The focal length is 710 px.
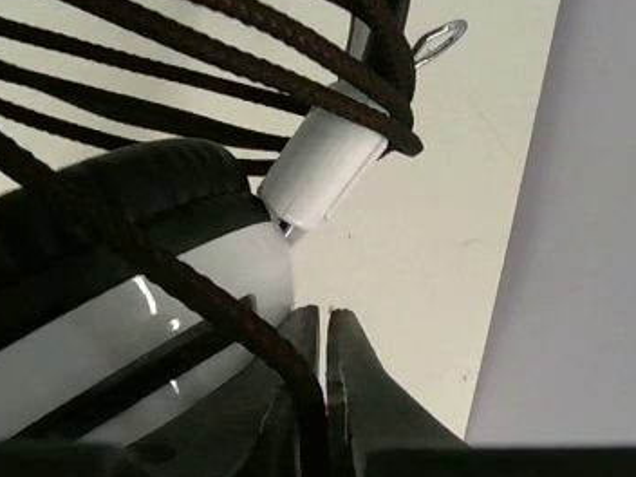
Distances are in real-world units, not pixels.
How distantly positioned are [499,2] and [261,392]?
541 millimetres

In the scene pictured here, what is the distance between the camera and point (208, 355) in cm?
11.7

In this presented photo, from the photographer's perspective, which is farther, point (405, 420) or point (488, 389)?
point (488, 389)

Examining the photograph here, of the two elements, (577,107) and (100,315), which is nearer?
(100,315)

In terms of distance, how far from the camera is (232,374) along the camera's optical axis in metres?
0.114

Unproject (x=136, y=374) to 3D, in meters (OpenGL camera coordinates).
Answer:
(-0.029, -0.021, -0.112)

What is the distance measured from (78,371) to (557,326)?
0.579 meters

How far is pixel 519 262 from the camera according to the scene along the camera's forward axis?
26.01 inches

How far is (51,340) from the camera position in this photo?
11.0 cm

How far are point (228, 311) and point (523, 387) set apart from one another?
1.963 feet

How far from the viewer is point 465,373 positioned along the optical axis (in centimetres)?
64.9

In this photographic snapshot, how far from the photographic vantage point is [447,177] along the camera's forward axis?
0.574m

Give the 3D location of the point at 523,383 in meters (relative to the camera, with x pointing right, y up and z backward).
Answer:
(0.191, -0.135, -0.648)

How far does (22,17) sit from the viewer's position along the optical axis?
33.8 cm

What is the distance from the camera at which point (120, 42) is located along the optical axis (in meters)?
0.371

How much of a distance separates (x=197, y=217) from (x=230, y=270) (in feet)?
0.036

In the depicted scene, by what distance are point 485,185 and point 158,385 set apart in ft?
1.743

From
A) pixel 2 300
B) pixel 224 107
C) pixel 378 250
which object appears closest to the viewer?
pixel 2 300

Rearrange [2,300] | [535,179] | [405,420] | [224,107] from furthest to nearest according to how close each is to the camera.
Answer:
[535,179]
[224,107]
[2,300]
[405,420]

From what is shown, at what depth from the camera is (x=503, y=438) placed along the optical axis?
0.658 meters

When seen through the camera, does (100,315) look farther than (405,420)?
Yes

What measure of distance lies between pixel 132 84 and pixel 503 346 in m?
0.438

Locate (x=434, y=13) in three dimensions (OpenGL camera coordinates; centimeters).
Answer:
(8.7, 16.8, -52.6)
